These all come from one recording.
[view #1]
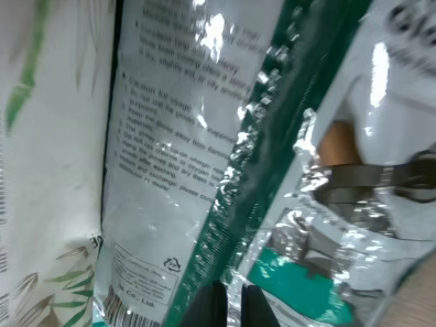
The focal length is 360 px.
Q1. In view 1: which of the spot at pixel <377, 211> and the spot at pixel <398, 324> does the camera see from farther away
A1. The spot at pixel <398, 324>

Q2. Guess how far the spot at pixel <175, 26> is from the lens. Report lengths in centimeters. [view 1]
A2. 11.1 centimeters

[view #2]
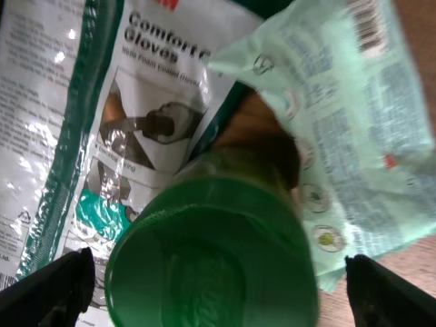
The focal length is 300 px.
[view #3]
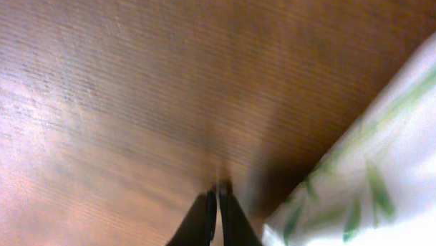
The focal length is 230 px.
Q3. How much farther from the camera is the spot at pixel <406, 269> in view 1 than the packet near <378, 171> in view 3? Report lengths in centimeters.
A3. 5.1 centimeters

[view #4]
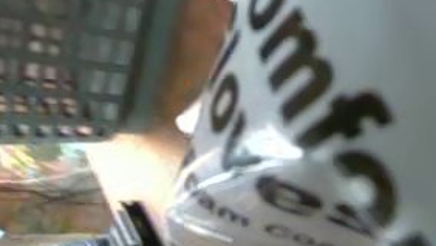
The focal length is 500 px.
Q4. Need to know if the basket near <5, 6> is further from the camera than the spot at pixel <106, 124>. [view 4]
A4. No

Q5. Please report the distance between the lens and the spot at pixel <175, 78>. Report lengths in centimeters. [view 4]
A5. 58.3 centimeters

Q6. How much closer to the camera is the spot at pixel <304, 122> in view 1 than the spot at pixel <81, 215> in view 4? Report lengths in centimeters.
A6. 241.0 centimeters

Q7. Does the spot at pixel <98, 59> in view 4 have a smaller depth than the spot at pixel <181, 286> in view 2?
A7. No

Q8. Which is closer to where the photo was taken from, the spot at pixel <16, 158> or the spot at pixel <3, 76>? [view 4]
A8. The spot at pixel <3, 76>

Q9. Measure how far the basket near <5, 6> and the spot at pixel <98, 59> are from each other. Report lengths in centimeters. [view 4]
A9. 10.4 centimeters

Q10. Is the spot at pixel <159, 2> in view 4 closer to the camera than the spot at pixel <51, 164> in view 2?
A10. No

